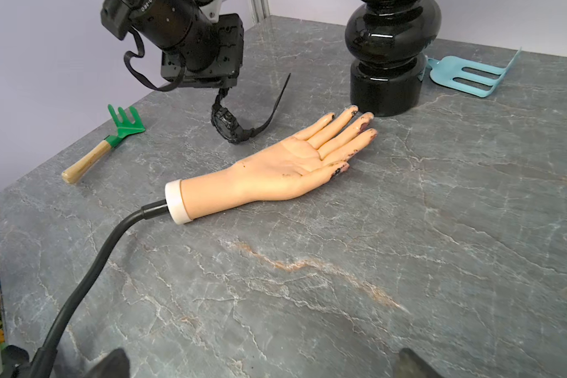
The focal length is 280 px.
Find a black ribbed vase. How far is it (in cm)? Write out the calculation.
Location: (388, 52)
Endpoints: (345, 37), (431, 42)
Apparent size = sqrt((431 - 345)**2 + (42 - 37)**2) = 86 px
True size ~ 9.4 cm
Depth = focal length * true size / apparent size = 280 * 9.4 / 86 = 30.6 cm
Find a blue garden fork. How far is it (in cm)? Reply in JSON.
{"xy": [470, 76], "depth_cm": 37.2}
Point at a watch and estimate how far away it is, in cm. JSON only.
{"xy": [229, 125], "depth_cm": 37.1}
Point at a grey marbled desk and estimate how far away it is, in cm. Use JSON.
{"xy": [461, 246], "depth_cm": 24.5}
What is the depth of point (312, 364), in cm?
22.0
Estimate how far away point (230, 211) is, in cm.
33.6
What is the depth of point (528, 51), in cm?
38.3
